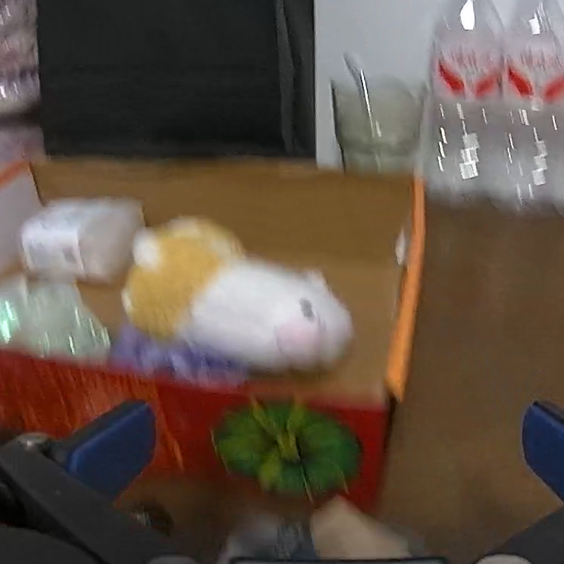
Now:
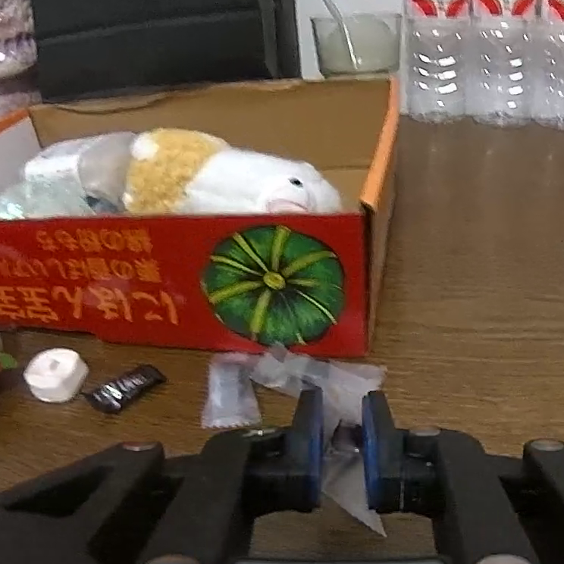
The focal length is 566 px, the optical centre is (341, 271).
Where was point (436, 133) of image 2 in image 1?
[451, 216]
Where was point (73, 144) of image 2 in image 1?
[74, 208]
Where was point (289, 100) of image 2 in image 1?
[304, 190]
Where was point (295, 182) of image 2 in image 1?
[305, 306]
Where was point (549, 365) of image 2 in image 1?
hidden
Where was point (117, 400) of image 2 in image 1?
hidden
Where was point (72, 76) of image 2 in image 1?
[77, 122]
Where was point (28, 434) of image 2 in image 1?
out of view
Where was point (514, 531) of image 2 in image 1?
on the gripper
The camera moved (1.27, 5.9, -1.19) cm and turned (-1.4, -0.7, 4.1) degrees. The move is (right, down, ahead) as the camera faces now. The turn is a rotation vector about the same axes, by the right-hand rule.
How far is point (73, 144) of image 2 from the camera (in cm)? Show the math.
Match in image 1: (74, 208)
Lens distortion: too large to triangulate
Estimated depth ≈ 40.2 cm
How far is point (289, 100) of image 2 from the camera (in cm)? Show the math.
Match in image 1: (304, 190)
Lens distortion: too large to triangulate
Estimated depth ≈ 40.8 cm
